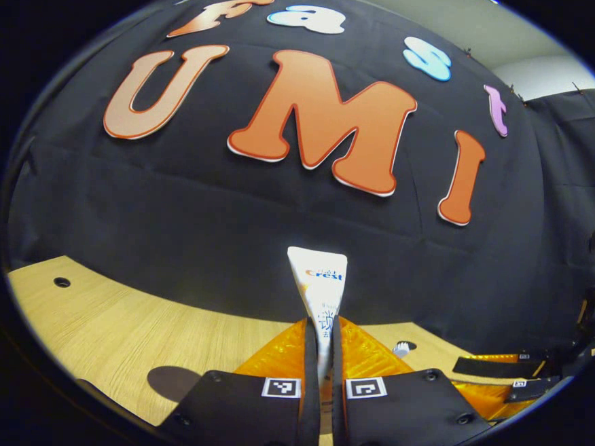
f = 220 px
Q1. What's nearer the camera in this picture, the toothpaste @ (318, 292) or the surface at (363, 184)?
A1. That would be the toothpaste @ (318, 292).

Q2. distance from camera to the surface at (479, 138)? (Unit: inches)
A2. It's roughly 19.8 in from the lens.

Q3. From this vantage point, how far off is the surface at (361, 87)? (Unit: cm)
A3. Maybe 41.8 cm.

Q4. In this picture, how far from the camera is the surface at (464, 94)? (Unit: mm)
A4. Approximately 458 mm.

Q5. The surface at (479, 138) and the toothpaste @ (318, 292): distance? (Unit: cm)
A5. Close to 81.5 cm.

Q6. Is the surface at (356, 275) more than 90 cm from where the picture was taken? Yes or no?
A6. No

